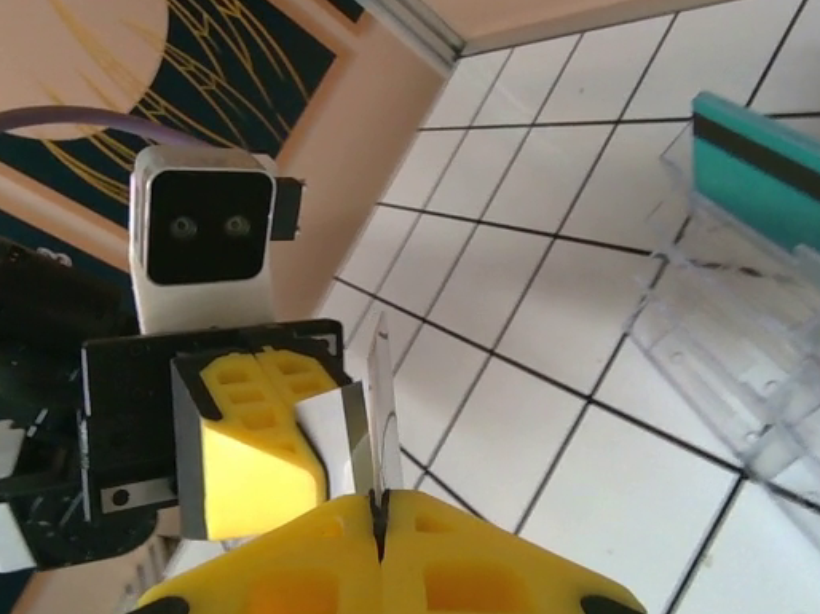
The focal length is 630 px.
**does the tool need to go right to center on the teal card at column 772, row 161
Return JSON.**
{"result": true}

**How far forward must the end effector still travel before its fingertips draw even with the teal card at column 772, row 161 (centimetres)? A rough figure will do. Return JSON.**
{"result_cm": 17}

